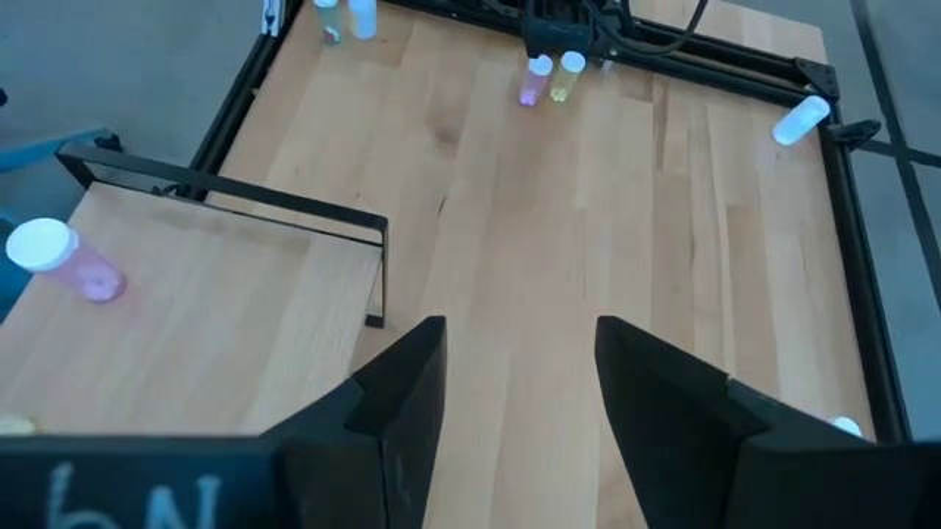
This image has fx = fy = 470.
lateral gap to the pink bottle at (47, 249)	left: 21.8 cm
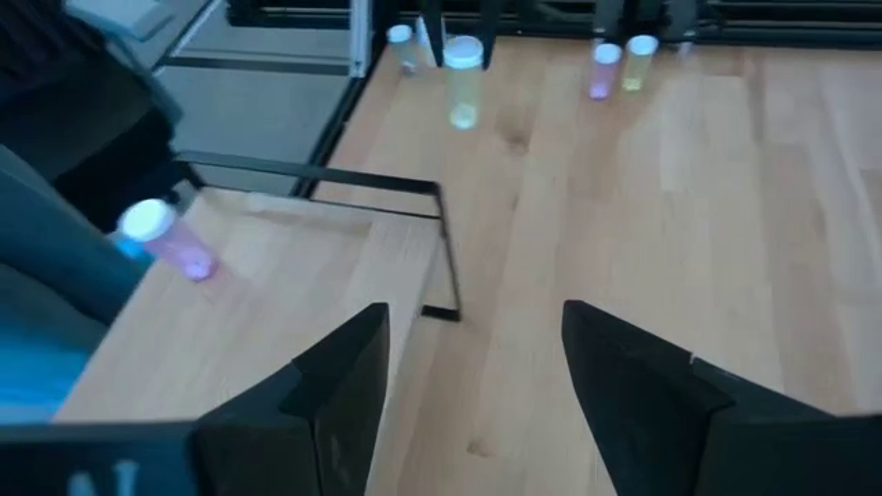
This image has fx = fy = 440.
lateral gap to the pink bottle at (152, 225)	left: 17.7 cm
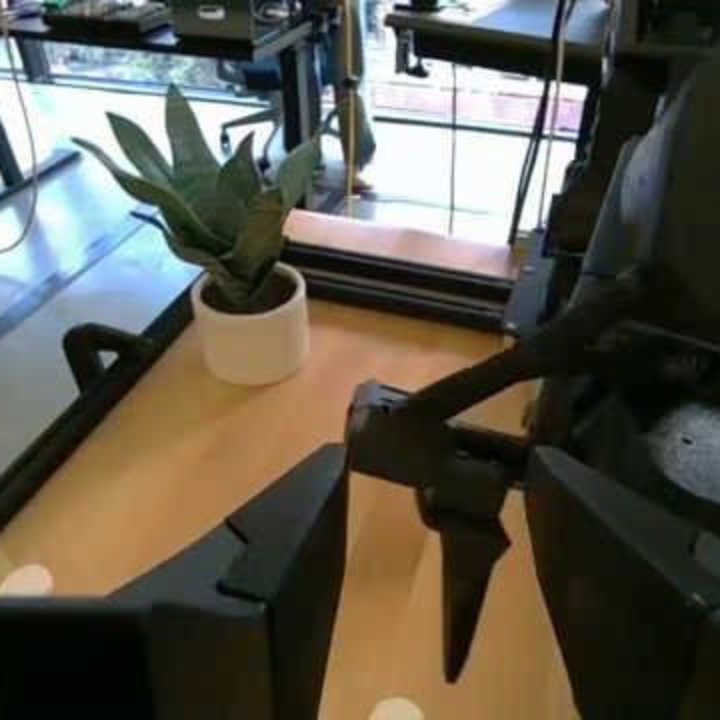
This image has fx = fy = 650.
lateral gap to the white cap at (31, 573)	left: 21.1 cm
